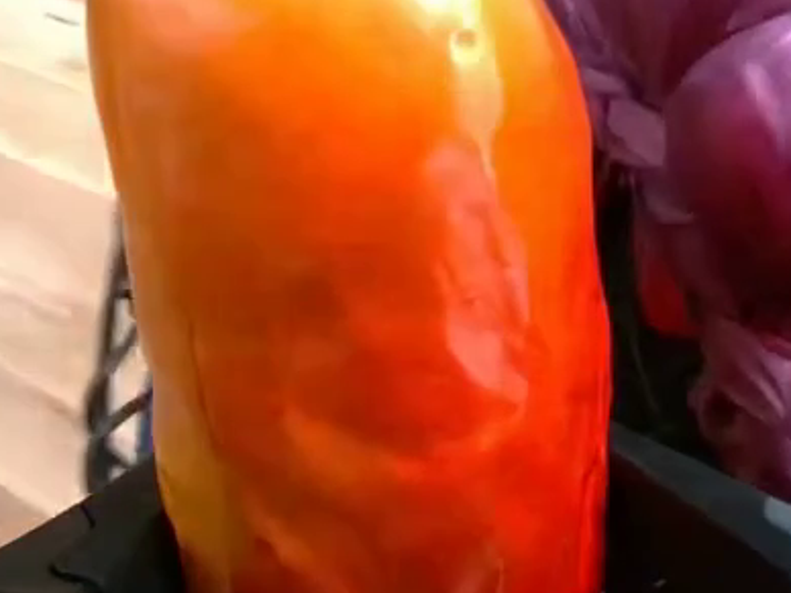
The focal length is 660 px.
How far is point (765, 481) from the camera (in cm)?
13.3
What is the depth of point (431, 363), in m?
0.062
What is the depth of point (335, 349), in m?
0.062
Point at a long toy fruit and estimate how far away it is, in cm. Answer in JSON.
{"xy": [363, 312], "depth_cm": 6.1}
